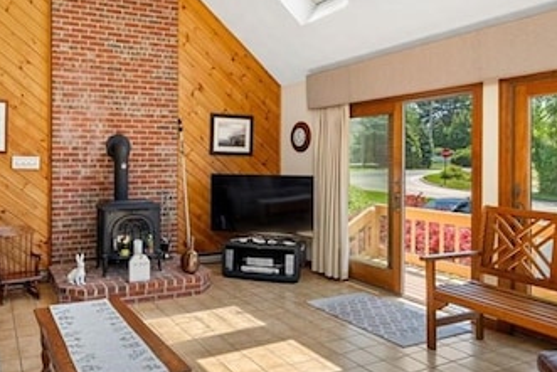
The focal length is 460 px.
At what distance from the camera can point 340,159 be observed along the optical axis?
17.1ft

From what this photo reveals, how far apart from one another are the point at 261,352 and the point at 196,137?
3003 millimetres

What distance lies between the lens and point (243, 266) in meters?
5.19

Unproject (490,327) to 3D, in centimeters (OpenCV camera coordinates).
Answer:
(158, 109, 407)

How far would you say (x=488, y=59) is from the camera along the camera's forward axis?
3.87m

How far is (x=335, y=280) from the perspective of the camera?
5283 millimetres

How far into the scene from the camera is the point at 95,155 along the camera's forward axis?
4.77m

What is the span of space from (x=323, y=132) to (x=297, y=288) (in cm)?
174

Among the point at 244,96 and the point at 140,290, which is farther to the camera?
the point at 244,96

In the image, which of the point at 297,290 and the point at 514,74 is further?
the point at 297,290

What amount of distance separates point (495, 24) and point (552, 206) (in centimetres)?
140

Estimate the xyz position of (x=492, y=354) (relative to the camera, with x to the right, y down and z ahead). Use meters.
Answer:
(1.40, 1.14, 3.58)

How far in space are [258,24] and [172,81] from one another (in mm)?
1164

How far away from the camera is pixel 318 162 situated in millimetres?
5425

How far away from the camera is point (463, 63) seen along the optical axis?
13.2 ft

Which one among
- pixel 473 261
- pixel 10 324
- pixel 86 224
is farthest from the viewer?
pixel 86 224

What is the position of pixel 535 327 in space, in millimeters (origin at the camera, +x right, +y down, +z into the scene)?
(1409, 795, 3018)

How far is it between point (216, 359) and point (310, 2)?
3546 mm

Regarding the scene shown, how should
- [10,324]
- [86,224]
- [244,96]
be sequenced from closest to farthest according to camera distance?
[10,324]
[86,224]
[244,96]

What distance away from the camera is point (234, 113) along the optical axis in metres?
5.80

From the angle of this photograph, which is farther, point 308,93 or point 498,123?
point 308,93

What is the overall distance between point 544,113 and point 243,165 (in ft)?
10.4

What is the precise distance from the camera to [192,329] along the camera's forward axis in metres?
3.61
